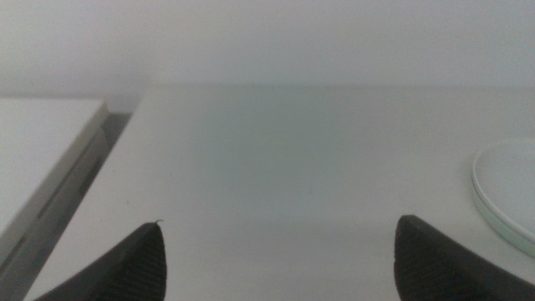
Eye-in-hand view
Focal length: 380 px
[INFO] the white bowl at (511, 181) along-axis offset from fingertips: 293 millimetres.
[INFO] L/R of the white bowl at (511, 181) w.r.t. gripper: Right.
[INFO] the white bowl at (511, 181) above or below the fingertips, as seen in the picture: Above.
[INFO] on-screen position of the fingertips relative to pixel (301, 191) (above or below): Below.
